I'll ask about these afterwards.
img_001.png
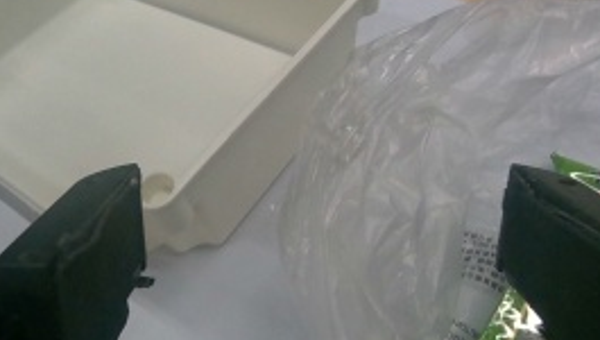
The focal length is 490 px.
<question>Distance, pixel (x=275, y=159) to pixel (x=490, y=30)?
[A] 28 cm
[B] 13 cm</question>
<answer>B</answer>
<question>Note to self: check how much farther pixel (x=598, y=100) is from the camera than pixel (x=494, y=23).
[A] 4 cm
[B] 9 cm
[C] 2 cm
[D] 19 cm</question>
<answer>B</answer>
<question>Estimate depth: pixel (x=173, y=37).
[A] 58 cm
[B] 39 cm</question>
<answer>B</answer>
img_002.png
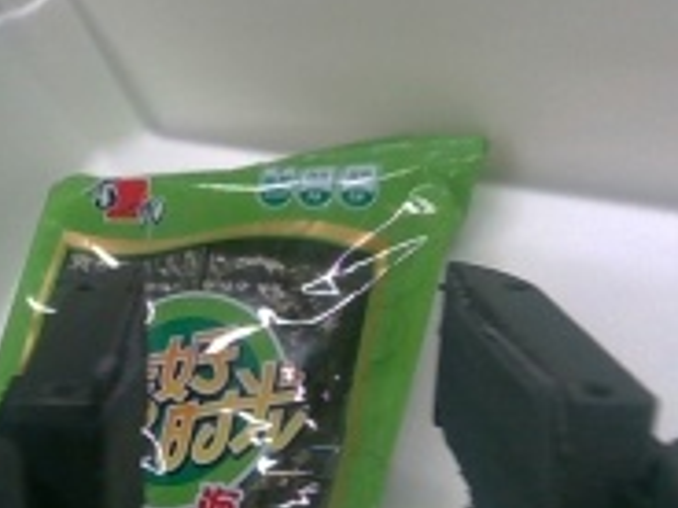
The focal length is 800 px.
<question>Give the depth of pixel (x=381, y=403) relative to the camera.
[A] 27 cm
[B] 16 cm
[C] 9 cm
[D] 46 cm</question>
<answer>B</answer>
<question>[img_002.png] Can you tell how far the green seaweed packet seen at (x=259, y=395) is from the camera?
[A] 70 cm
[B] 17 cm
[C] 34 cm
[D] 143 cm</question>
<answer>B</answer>
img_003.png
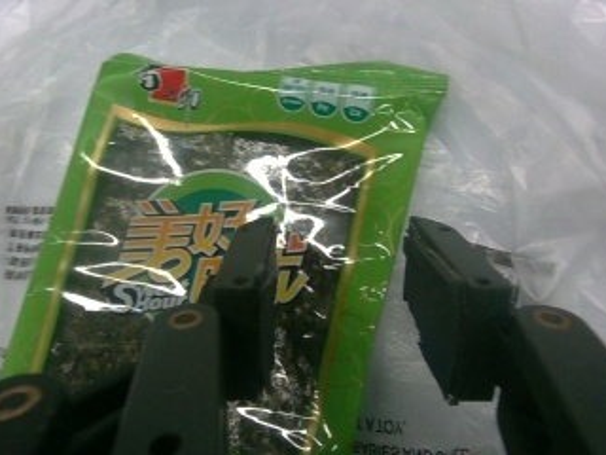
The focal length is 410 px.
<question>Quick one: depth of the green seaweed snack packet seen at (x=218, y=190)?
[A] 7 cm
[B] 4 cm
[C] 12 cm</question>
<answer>C</answer>
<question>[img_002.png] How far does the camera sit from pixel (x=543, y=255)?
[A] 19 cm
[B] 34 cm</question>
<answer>A</answer>
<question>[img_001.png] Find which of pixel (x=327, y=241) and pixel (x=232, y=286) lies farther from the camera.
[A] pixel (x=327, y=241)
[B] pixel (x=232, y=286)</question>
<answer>B</answer>
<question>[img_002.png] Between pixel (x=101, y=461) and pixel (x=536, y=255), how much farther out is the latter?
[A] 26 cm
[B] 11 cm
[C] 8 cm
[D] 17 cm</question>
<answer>B</answer>
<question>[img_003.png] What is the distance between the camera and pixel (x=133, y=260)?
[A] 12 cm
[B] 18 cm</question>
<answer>A</answer>
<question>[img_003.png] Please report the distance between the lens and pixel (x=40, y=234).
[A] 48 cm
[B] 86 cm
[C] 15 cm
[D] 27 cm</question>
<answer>C</answer>
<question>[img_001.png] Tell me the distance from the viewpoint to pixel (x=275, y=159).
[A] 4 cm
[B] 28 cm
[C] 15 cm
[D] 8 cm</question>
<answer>B</answer>
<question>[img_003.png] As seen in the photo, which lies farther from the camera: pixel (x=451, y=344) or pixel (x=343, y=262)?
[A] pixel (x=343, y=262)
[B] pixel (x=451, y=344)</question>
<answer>A</answer>
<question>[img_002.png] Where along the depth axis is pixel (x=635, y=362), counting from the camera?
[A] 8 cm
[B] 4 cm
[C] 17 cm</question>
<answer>C</answer>
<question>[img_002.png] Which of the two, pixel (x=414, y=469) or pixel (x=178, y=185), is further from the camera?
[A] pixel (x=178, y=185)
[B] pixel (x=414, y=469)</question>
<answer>A</answer>
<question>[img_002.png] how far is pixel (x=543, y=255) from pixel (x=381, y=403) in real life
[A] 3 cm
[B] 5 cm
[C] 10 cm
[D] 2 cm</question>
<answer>B</answer>
